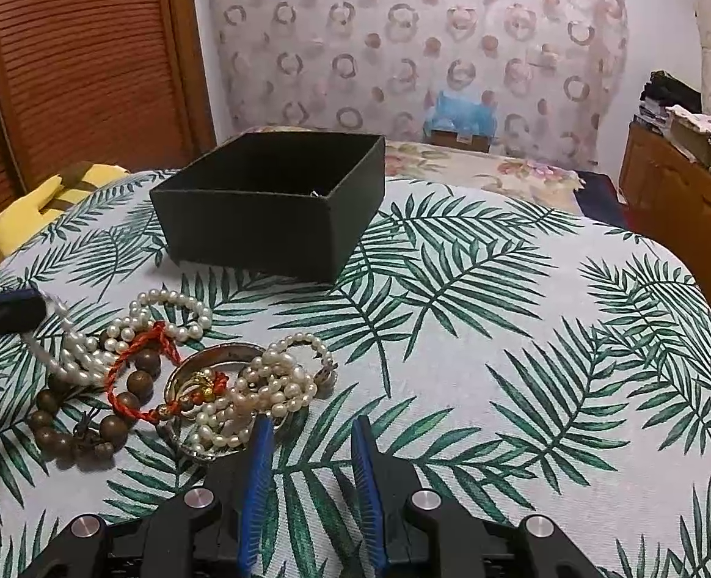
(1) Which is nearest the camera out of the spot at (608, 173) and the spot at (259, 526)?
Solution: spot at (259, 526)
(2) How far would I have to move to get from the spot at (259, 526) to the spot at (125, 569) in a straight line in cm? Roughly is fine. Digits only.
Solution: 3
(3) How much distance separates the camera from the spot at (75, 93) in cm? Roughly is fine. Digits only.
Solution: 73
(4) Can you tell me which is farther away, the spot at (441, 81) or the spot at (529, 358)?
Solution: spot at (441, 81)
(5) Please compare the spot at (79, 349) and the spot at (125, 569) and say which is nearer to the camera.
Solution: spot at (125, 569)
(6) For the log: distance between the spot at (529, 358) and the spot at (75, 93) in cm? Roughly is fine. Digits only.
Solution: 118
